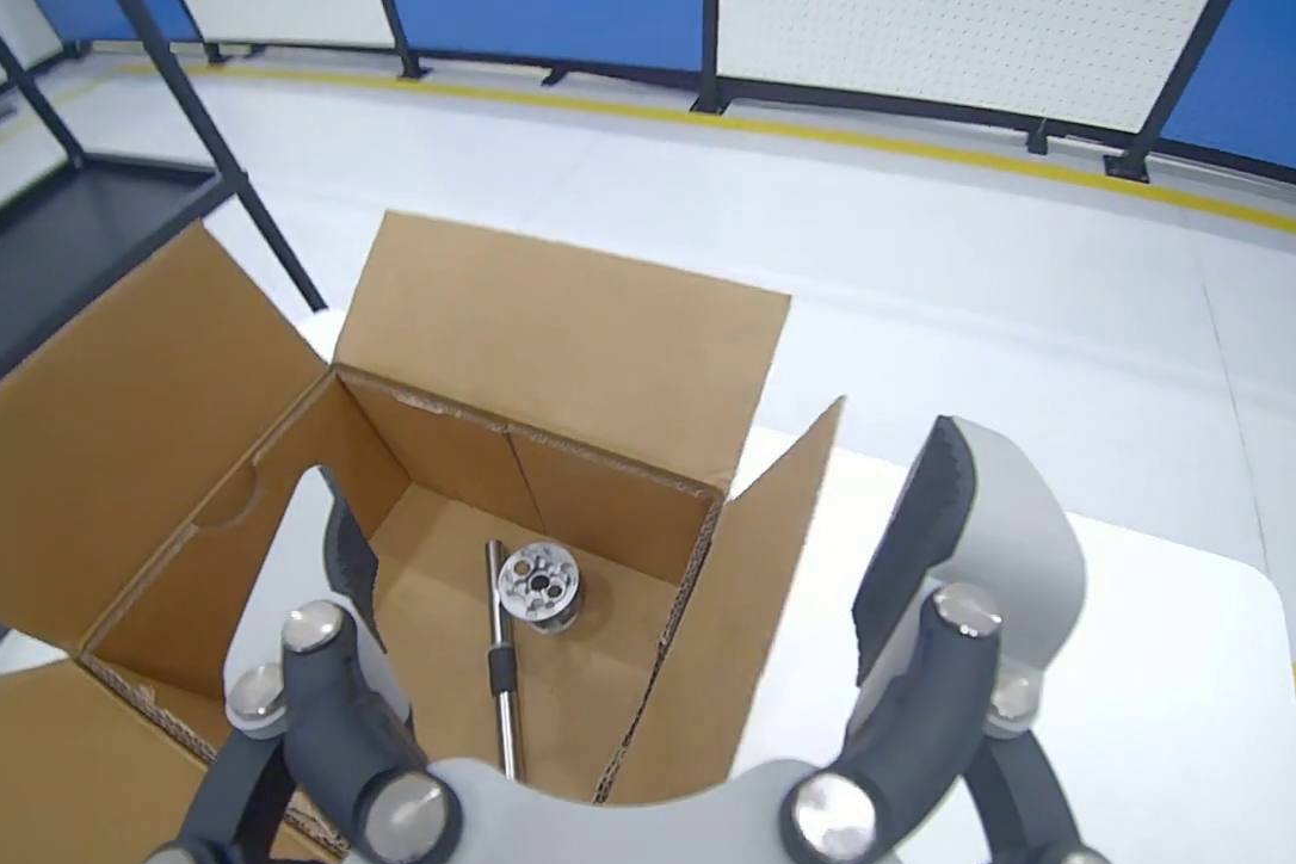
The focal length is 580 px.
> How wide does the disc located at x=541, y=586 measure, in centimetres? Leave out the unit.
6.4
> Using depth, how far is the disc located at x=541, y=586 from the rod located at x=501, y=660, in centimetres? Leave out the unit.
5.5
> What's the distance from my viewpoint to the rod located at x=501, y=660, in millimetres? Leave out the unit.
416
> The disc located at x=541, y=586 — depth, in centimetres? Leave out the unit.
43.7
